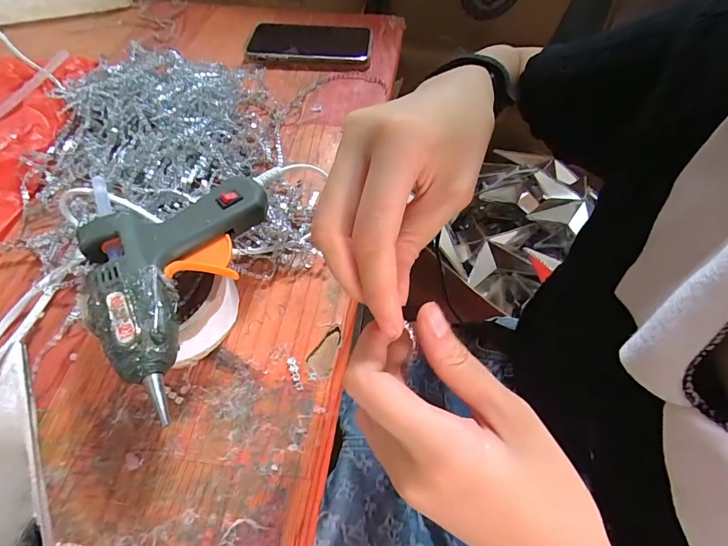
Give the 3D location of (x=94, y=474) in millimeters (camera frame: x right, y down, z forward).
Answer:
(-155, 114, 229)

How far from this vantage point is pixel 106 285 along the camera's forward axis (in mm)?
209

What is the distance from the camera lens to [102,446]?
0.235 metres

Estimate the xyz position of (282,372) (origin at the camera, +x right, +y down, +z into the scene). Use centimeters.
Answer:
(-5.3, 6.4, 25.6)

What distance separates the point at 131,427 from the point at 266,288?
0.118 metres

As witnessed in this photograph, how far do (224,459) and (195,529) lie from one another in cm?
3.4

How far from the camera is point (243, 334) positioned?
0.271 metres

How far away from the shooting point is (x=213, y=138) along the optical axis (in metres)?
0.343

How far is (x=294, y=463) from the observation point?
0.230 metres

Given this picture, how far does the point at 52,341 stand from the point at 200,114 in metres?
0.222

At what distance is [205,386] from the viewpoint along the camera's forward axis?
0.829 feet

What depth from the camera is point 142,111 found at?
35.5cm

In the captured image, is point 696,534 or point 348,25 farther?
point 348,25

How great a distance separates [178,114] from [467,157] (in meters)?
0.298

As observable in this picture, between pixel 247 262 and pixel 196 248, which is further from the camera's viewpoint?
pixel 247 262

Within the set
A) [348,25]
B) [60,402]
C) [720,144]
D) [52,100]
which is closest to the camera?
[720,144]

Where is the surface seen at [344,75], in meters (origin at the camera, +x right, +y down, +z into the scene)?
(-0.023, -0.235, 0.441)

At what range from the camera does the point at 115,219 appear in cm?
23.7

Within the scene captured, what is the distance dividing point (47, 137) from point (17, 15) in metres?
0.334

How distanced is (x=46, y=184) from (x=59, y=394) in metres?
0.202

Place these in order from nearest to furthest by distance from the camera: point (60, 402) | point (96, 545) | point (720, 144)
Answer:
point (720, 144) < point (96, 545) < point (60, 402)

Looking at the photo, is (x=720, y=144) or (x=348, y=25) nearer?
(x=720, y=144)

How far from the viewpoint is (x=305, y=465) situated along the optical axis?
229mm
